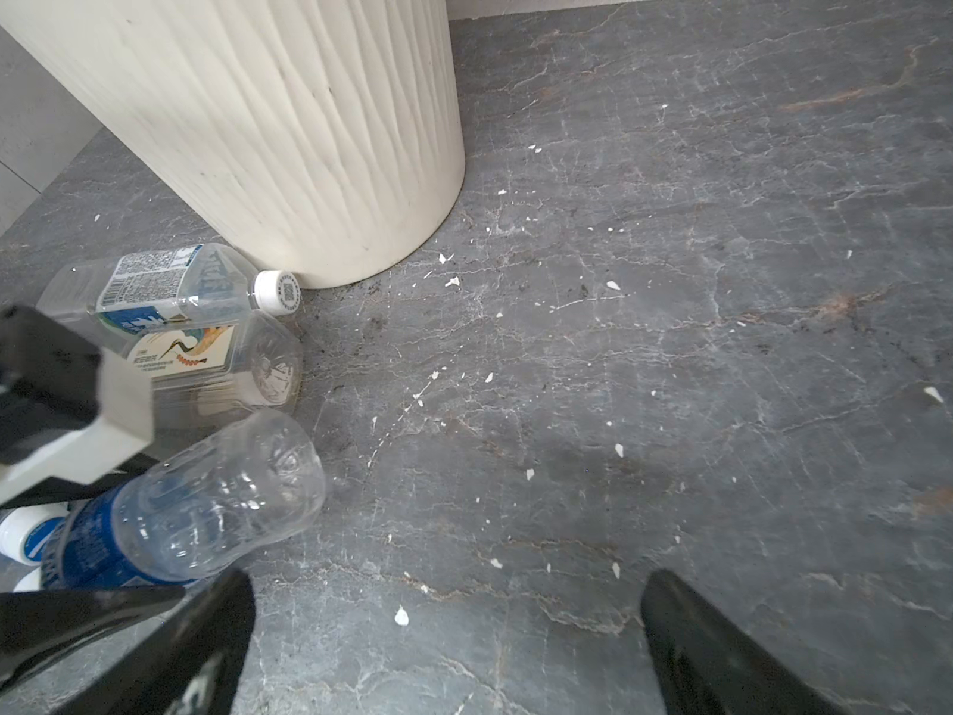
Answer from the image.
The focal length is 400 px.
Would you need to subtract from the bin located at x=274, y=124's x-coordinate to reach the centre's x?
no

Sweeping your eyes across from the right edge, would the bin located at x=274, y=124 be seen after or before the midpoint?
after

